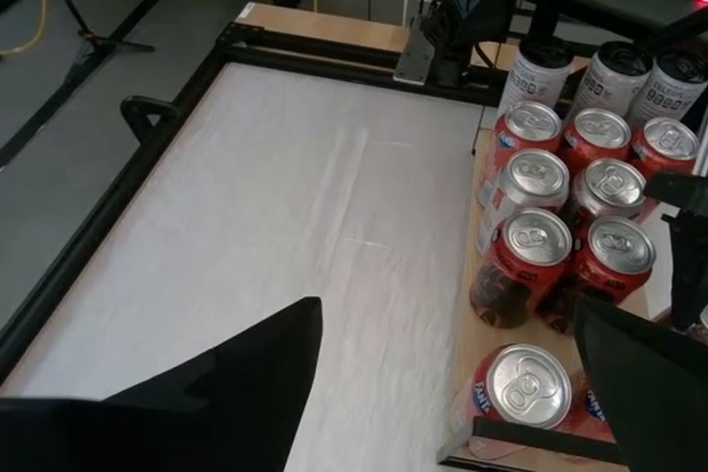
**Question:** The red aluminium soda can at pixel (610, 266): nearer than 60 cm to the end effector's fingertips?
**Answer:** Yep.

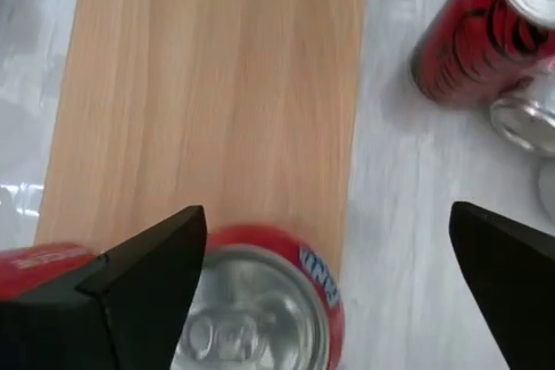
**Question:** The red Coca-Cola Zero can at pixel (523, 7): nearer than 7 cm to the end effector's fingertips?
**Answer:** Nope.

